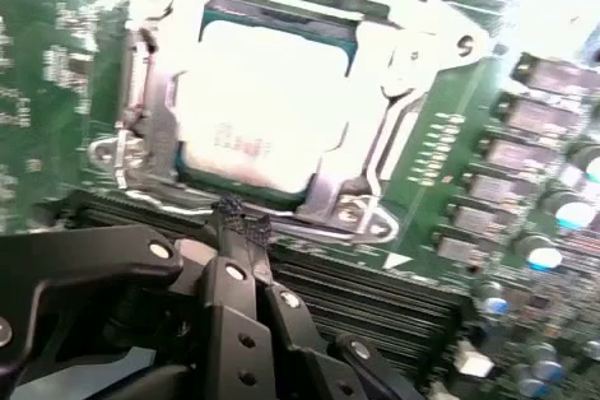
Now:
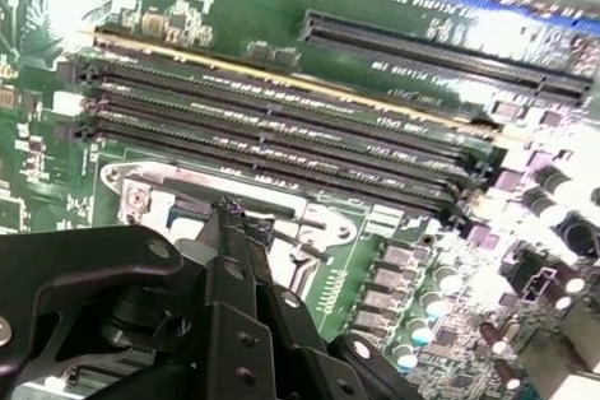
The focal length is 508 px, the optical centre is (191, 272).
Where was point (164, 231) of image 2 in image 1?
[195, 47]
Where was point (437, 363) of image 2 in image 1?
[583, 266]
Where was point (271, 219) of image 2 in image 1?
[355, 21]
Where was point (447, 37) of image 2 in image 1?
out of view
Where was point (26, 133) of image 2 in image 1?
out of view
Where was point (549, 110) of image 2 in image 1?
out of view
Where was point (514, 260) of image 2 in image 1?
out of view
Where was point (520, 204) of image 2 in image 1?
out of view
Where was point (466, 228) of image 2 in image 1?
out of view
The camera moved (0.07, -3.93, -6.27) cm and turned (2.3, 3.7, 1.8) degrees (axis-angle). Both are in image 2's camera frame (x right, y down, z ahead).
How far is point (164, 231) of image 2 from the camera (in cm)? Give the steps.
In image 1: (195, 47)
Lens distortion: small
Without the rotation = (195, 47) rotated by (-2.3, -3.7, -1.8) degrees = (156, 71)
Shift in y = 71 − 231 = -160 px
Pixels from centre = 71 − 272 = -201 px
Depth = (focal length × move down − pixels from centre × move ahead) / shift = (508 × (-3.93) − (-201) × (-6.27)) / (-160) = (-1996.44 − 1260.27) / (-160) = -3256.71 / (-160) = 20.4 cm
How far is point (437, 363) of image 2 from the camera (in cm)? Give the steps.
In image 1: (583, 266)
Lens distortion: too large to triangulate
Depth ≈ 22.3 cm
